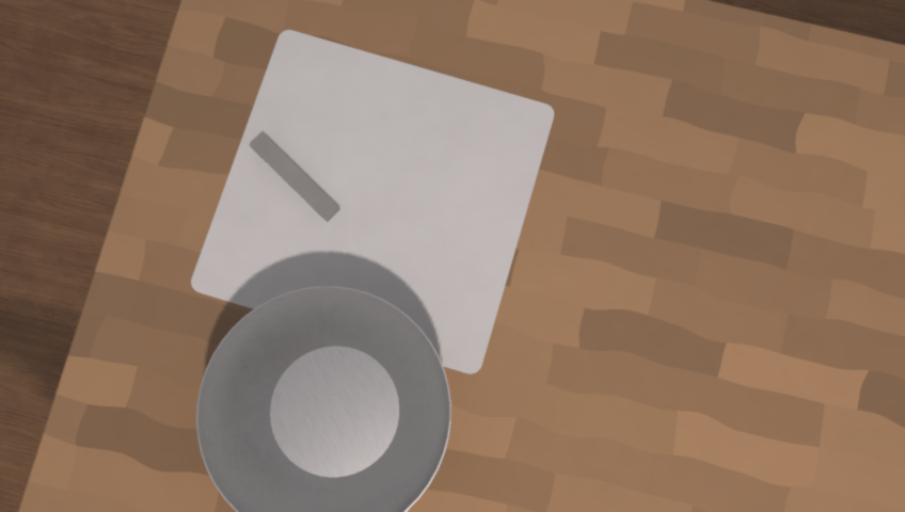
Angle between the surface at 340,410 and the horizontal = 0°
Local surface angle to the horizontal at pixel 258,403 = 45°
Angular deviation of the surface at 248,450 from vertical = 39°
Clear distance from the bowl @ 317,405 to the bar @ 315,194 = 8.8 cm
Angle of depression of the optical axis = 80°
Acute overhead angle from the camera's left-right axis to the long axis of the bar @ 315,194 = 44°
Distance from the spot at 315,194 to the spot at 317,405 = 18.7 cm
